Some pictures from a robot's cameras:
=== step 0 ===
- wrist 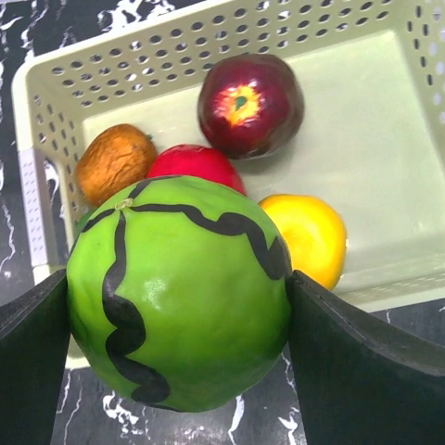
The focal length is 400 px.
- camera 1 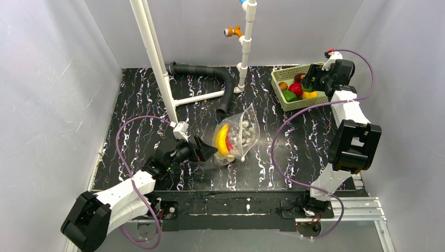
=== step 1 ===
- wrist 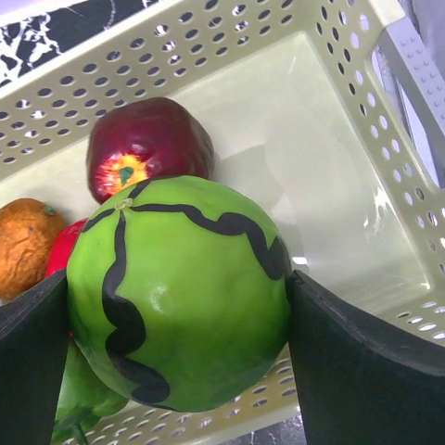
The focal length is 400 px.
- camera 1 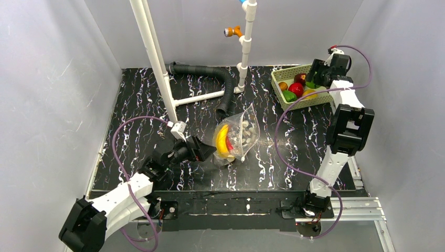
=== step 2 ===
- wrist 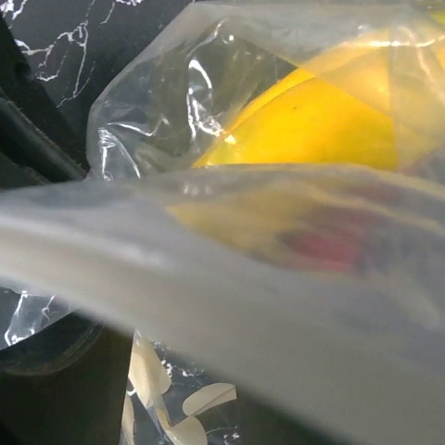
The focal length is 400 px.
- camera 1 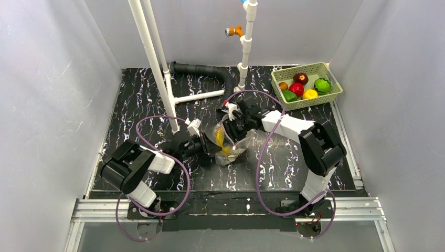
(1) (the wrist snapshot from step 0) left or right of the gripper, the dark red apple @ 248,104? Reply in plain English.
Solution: With the gripper as reference, the dark red apple @ 248,104 sits to the right.
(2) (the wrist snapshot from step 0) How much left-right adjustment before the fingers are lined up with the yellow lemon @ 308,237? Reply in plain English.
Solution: The left/right gap between the gripper fingers and the yellow lemon @ 308,237 measures 7.8 cm to the right.
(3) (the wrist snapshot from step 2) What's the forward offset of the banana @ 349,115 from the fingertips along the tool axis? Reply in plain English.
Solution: The banana @ 349,115 lies ahead of the gripper tips, along the gripper axis, by 3.6 cm.
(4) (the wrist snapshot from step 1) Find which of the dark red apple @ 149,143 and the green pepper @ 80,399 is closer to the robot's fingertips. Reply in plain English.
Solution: Relative to the fingertips, the closer of the dark red apple @ 149,143 and the green pepper @ 80,399 is the dark red apple.
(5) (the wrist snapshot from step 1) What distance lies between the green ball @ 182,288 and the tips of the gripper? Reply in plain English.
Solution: The gap from the gripper tips to the green ball @ 182,288 is around 4.1 cm.
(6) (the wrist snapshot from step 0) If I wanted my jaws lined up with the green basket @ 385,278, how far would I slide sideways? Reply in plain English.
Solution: Measured sideways from the fingers, the position of the green basket @ 385,278 is 14.4 cm to the right.
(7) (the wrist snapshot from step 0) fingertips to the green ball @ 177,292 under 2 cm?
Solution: Nope
